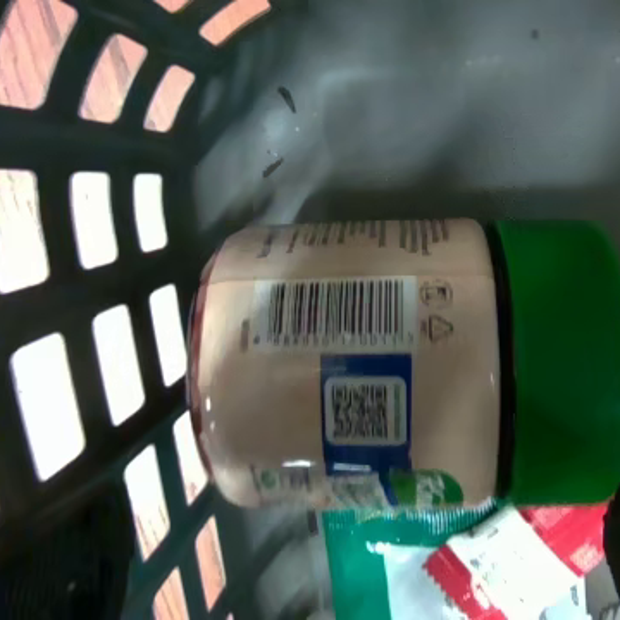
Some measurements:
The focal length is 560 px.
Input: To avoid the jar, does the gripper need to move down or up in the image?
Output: Down
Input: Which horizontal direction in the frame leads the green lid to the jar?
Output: Left
